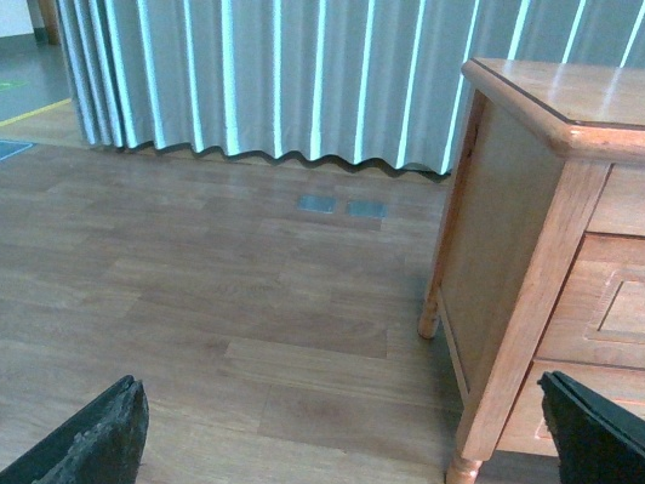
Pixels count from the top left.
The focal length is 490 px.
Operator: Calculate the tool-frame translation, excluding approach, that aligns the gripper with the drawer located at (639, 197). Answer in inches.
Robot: right: 11.4 in / down: 2.5 in
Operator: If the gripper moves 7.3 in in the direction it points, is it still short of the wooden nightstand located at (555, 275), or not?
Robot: yes
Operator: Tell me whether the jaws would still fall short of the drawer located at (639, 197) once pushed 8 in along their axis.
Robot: yes
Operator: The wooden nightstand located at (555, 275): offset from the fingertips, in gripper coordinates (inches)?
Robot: right: 9.6 in / down: 5.7 in / forward: 13.0 in
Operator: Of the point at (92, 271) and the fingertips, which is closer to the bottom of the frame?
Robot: the fingertips
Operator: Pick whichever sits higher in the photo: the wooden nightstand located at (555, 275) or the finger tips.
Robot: the wooden nightstand located at (555, 275)
